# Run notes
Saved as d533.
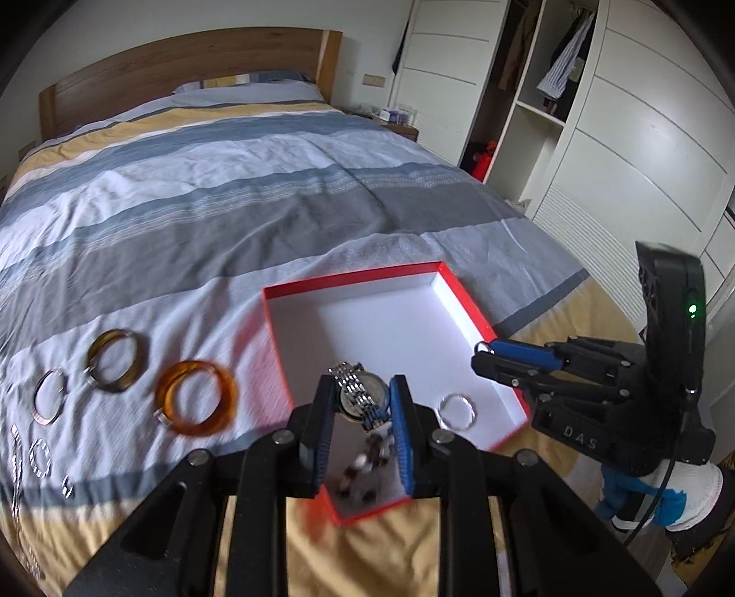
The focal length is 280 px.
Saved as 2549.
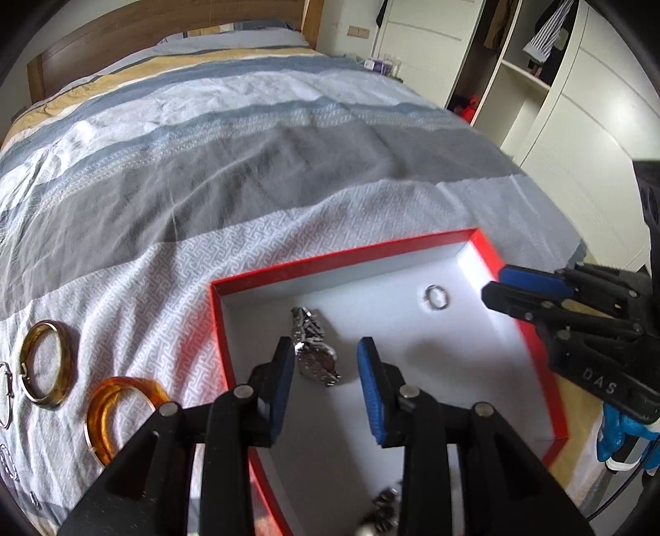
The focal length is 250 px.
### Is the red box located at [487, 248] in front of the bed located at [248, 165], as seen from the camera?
yes

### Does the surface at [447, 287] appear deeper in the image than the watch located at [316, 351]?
yes

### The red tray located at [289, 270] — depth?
143 mm

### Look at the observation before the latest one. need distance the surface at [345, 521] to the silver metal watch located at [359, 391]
106 mm

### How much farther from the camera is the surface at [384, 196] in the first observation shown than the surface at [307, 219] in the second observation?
294 mm

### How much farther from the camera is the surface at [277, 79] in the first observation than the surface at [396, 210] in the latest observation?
851 mm

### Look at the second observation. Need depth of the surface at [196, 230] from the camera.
181 mm

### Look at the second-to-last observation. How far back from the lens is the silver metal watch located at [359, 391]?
118 mm

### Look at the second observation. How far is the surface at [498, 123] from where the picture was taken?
1065 mm

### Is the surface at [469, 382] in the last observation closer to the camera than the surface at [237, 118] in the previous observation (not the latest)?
yes

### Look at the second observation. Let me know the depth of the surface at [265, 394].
76 mm

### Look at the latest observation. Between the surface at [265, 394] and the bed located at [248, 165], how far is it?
224 mm

